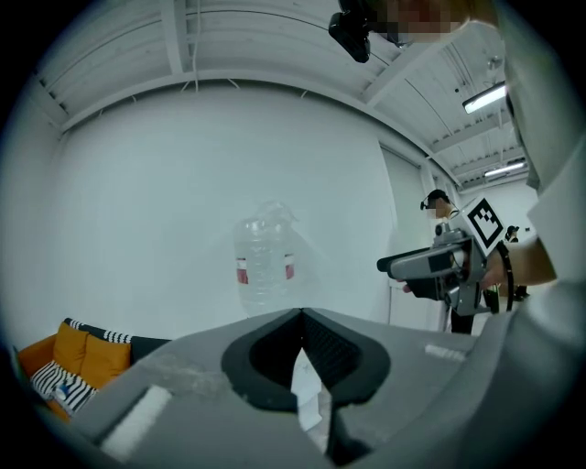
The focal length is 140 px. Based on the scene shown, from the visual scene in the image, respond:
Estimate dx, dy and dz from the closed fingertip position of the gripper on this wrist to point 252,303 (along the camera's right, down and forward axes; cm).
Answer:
(-18.0, 21.1, 38.4)

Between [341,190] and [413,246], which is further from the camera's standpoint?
[413,246]

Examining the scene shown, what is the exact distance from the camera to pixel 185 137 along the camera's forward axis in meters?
0.75

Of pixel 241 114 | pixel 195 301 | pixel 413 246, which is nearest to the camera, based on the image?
pixel 195 301

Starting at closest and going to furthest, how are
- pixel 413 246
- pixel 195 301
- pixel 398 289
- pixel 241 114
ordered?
1. pixel 195 301
2. pixel 241 114
3. pixel 398 289
4. pixel 413 246

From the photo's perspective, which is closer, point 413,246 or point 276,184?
point 276,184

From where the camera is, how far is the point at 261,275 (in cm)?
49.9

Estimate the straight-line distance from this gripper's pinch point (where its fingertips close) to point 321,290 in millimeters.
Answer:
914

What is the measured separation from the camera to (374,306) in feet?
3.56

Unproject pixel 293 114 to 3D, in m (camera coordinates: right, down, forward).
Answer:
(-0.028, -1.126, 1.041)

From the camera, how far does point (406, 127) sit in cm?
130.4

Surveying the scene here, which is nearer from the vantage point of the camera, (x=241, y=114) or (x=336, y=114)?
(x=241, y=114)

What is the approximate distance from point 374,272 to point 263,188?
1151 millimetres

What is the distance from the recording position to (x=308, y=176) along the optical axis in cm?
100.7

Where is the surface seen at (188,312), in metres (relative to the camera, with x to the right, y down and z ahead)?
(-0.672, 0.478, 0.663)

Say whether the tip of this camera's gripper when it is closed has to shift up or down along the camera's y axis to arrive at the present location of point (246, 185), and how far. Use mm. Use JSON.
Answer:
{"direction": "up", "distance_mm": 392}

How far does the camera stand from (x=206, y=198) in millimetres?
777

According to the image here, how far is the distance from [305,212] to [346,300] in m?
0.76

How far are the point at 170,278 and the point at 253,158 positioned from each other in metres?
0.97

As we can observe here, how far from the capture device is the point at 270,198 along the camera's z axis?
0.90 metres

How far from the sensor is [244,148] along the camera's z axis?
0.88m

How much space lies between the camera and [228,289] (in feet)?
2.50

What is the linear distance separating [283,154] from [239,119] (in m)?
0.50

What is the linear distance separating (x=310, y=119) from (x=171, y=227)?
1.47 metres

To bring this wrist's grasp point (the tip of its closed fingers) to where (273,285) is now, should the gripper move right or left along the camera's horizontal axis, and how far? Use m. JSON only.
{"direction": "left", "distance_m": 0.097}

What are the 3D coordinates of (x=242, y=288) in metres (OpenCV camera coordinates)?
(-0.216, 0.208, 0.510)

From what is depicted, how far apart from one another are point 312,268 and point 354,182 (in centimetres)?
84.9
